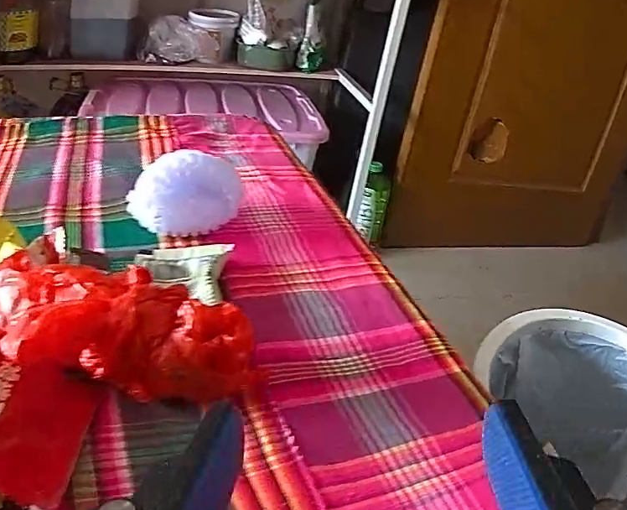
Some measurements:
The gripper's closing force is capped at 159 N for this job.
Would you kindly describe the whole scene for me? A table with a colourful checked cloth holds a fluffy white ball, a crumpled red bag and some small packets. Behind it are a cluttered shelf and a pink-lidded tub, with a brown door and a lined bin to the right. The two gripper jaws show at the bottom edge.
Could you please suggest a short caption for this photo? Gripper above a bright, cluttered table
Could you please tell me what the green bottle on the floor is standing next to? The green bottle is next to the white post of the shelf, near the door.
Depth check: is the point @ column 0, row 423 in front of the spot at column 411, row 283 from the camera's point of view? yes
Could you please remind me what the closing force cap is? 159 N
